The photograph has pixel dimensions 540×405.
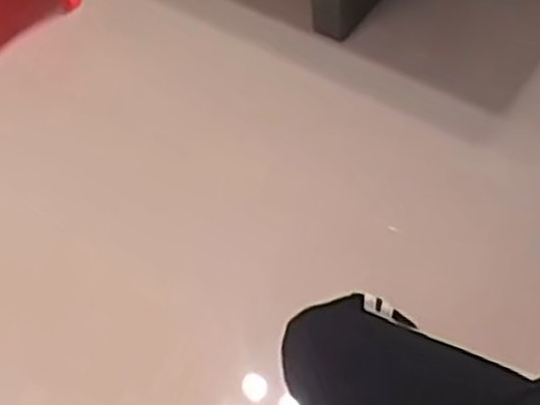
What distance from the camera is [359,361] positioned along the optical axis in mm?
613

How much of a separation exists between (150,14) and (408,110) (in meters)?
0.640

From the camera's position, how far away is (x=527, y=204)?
4.503 feet

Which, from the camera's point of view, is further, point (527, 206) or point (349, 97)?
point (349, 97)

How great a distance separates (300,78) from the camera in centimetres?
160.0

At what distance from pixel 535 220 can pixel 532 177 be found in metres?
0.094

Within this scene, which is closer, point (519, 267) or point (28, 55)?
point (519, 267)

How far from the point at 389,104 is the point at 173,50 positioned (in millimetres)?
465

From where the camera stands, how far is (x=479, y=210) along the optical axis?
4.741 ft

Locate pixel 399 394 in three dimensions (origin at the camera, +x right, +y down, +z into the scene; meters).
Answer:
(0.098, 0.143, 0.598)

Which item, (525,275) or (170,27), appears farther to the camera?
(170,27)

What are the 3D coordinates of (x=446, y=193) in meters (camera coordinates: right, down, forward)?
(0.329, -0.018, 1.464)

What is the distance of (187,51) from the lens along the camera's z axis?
64.81 inches

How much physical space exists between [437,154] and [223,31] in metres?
0.522

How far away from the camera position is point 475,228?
1467 mm

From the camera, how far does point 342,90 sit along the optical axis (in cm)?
156.7

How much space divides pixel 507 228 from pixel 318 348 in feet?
2.914

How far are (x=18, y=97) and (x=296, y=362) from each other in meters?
1.197

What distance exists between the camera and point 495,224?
1.442 meters

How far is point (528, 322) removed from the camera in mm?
1464

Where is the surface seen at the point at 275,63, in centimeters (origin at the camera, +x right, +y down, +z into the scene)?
(1.4, -28.4, 162.0)
